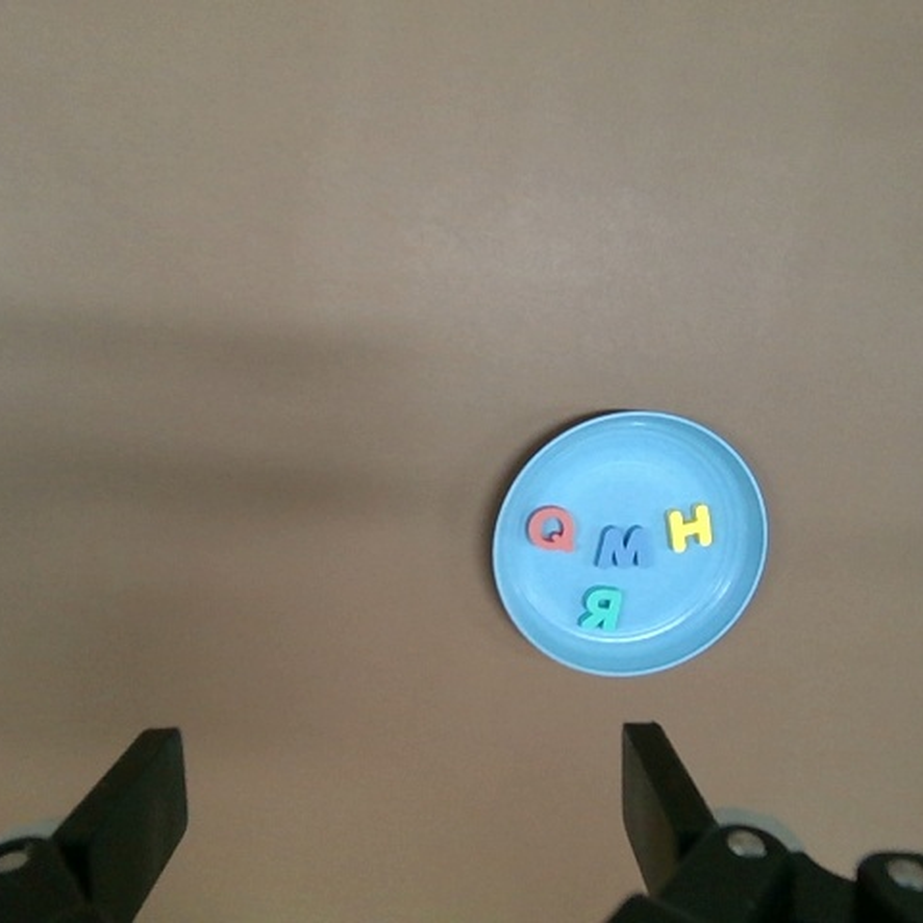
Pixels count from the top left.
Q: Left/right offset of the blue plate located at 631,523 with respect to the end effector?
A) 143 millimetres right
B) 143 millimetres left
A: A
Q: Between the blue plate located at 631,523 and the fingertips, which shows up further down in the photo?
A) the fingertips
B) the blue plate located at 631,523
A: A
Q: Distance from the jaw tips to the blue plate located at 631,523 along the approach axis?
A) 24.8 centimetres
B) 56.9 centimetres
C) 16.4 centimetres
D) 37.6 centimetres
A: D
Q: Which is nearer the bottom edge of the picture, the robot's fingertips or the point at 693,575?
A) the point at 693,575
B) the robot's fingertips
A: B
